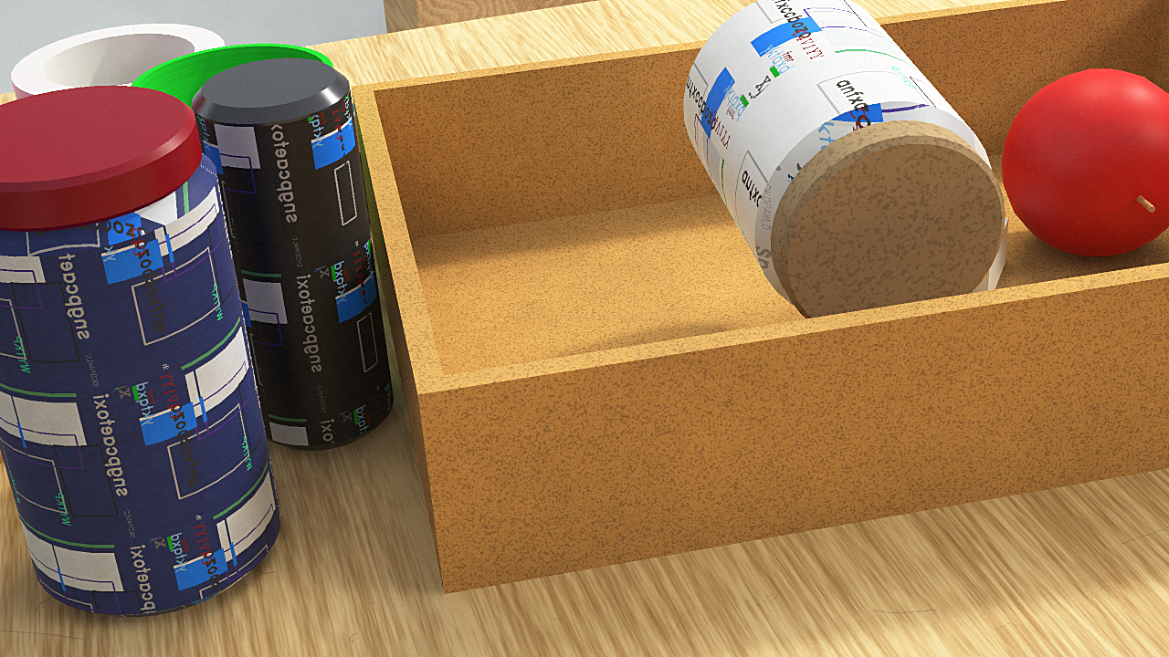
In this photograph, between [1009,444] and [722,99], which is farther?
[722,99]

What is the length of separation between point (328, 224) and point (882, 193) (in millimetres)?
185

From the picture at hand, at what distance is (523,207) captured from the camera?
2.459 feet

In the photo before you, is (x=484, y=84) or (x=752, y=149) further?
(x=484, y=84)

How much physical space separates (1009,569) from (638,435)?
0.408 feet

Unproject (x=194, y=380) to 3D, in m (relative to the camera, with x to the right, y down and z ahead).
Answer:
(-0.116, 0.015, 0.495)

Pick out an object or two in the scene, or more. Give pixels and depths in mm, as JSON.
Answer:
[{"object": "can", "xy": [300, 247], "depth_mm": 562}]

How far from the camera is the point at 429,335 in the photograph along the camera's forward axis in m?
0.523

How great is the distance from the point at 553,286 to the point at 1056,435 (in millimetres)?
232

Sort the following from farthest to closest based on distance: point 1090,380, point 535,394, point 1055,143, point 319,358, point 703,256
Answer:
point 703,256, point 1055,143, point 319,358, point 1090,380, point 535,394

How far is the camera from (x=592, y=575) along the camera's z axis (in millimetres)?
533

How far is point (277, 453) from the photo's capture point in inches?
23.87

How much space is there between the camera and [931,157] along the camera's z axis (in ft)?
1.748

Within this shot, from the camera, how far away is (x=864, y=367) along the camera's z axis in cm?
52.0

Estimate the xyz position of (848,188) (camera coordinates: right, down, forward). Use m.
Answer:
(0.085, -0.045, 0.533)

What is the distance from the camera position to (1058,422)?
0.546 metres

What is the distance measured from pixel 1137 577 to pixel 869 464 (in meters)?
0.088

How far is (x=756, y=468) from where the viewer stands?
0.530m
